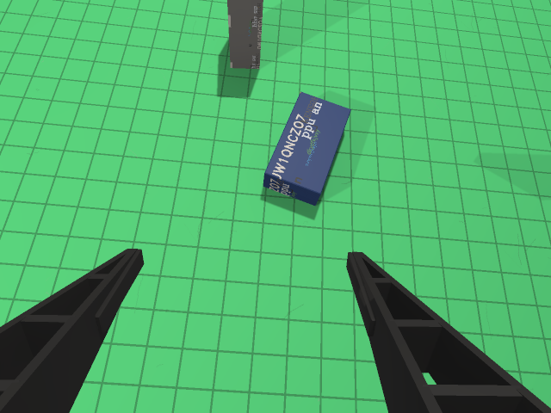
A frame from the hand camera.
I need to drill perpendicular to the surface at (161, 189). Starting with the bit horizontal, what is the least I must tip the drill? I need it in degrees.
90 deg
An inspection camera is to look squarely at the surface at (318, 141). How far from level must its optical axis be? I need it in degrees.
90 deg
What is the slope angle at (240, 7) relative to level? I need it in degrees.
90 deg
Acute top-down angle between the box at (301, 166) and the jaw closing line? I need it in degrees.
70 deg
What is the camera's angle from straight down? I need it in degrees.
23 deg
